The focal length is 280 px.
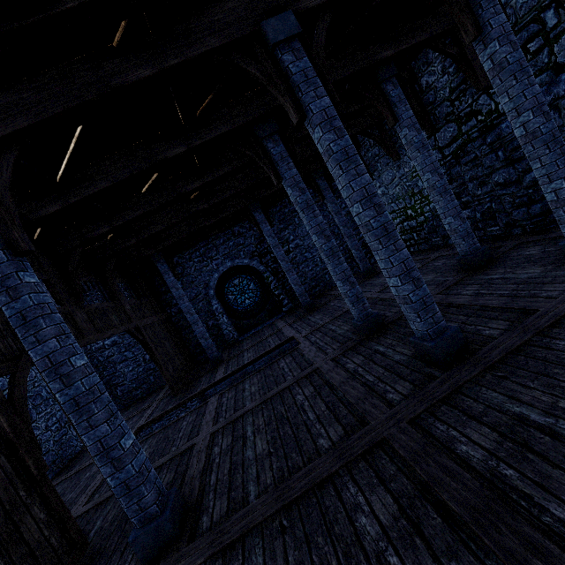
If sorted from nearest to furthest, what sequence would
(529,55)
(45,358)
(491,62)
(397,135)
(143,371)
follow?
(45,358), (491,62), (529,55), (397,135), (143,371)

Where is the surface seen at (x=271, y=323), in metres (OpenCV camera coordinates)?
(-0.58, 2.17, 14.95)

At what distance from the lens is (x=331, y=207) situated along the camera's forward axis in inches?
511

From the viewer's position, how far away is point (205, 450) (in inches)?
212

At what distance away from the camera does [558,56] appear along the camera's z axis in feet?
19.0

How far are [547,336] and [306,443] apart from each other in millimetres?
3473

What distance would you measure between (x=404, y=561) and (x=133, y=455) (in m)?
3.22

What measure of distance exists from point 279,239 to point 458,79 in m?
9.67

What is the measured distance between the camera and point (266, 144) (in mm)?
6391

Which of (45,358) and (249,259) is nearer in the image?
(45,358)

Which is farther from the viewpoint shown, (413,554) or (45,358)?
(45,358)

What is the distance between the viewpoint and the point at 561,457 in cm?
225

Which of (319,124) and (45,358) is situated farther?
(319,124)

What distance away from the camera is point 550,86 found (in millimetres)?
6059

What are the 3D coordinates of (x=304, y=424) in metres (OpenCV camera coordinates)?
(0.35, 2.29, 4.57)

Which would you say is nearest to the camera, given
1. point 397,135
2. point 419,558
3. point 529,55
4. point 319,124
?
point 419,558

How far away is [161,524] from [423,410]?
3541 mm

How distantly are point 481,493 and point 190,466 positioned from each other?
4637 millimetres

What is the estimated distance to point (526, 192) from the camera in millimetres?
7113

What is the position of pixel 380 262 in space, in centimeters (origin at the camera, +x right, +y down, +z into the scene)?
(151, -30, 432)

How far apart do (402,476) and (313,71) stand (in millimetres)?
5117

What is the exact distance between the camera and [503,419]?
2822mm

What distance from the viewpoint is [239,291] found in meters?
16.1
